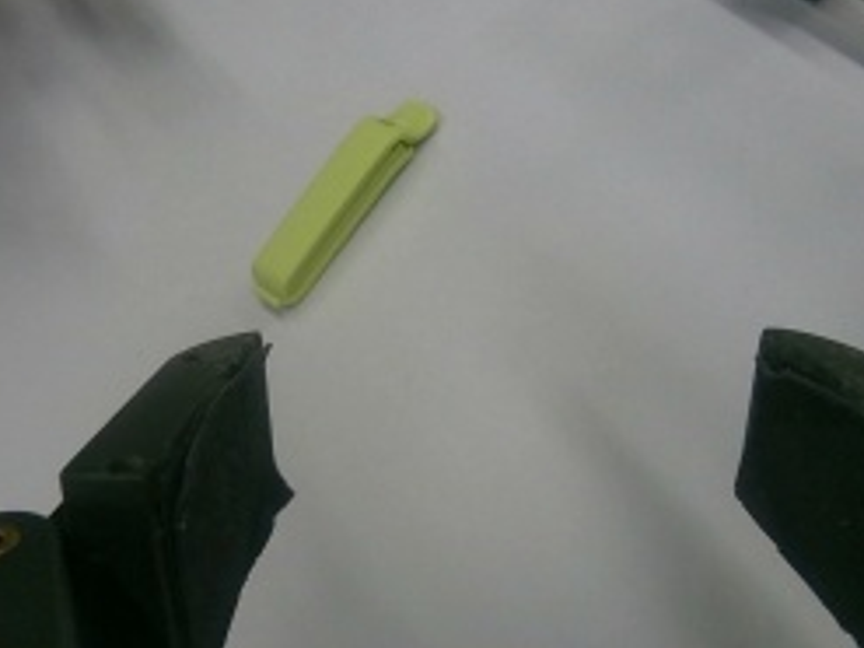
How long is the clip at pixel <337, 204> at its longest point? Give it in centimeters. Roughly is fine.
Approx. 7 cm.
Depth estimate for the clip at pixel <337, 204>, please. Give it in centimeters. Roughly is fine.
Approx. 19 cm.
